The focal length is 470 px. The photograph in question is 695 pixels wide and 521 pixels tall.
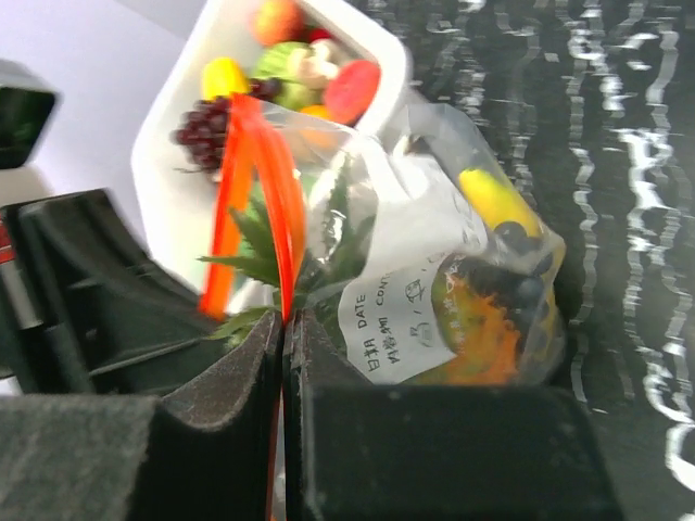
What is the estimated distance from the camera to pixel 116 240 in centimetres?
21.6

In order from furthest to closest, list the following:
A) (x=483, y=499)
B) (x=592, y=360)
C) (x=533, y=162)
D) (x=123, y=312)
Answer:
1. (x=533, y=162)
2. (x=592, y=360)
3. (x=123, y=312)
4. (x=483, y=499)

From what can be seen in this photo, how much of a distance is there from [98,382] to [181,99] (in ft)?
1.72

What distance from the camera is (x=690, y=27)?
332 mm

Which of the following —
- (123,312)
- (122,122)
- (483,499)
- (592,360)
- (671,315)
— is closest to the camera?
(483,499)

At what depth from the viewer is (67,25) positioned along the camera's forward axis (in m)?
0.75

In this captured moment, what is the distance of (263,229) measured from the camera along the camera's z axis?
0.581ft

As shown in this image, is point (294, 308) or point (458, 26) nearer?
point (294, 308)

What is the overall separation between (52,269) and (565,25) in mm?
415

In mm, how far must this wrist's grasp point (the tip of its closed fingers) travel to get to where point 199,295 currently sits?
91

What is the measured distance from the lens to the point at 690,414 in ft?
0.92

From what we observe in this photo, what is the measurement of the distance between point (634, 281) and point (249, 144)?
0.27 meters

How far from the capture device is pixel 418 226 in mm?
182

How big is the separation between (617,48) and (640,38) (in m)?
0.01

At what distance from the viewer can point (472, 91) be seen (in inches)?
17.48

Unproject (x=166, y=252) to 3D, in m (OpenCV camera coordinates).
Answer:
(-0.201, -0.009, 0.508)

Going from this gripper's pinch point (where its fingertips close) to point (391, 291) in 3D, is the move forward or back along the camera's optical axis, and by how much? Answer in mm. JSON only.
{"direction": "forward", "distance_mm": 23}

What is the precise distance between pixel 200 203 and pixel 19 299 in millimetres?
465

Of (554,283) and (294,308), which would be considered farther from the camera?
(554,283)

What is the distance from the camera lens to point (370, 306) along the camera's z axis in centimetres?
16.5

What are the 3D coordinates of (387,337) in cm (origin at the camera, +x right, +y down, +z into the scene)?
(1.4, 2.7, 16.8)

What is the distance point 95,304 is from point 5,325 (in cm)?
3.4

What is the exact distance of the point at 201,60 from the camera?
0.61m

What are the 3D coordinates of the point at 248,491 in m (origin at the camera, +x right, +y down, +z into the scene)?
(-0.015, 0.035, 0.069)

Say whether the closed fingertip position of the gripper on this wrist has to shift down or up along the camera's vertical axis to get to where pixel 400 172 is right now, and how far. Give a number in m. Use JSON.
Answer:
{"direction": "up", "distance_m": 0.054}

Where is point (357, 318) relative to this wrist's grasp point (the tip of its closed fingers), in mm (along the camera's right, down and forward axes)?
(23, 1, 14)

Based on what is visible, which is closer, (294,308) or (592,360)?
(294,308)
